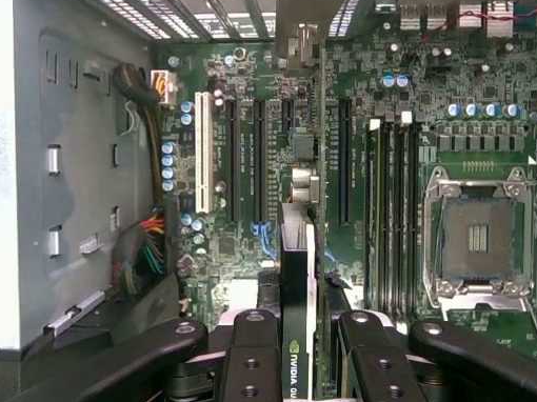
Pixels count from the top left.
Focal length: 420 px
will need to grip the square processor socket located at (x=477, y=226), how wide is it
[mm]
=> Around 49 mm
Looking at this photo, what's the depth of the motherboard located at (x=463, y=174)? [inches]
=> Around 11.7 in
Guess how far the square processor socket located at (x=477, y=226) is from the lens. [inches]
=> Around 11.7 in
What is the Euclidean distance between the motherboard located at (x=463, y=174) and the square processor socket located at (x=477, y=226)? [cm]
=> Around 3.9 cm
